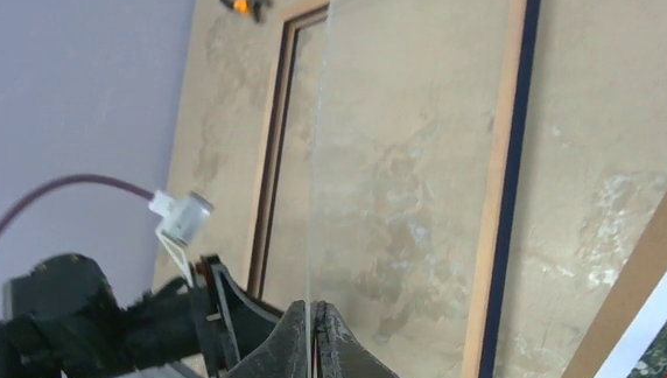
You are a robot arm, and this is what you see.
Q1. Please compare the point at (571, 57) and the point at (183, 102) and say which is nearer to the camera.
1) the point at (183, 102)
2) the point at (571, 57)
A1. 2

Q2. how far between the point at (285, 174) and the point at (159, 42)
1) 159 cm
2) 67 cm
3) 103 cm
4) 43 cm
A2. 4

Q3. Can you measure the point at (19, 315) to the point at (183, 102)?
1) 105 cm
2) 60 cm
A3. 2

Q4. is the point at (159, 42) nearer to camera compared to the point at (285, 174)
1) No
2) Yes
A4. 1

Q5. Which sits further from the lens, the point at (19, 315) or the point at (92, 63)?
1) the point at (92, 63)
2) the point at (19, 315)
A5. 1

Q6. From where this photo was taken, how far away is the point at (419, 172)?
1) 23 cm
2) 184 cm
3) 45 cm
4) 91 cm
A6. 3

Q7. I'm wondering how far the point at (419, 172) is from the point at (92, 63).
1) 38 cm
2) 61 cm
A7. 2

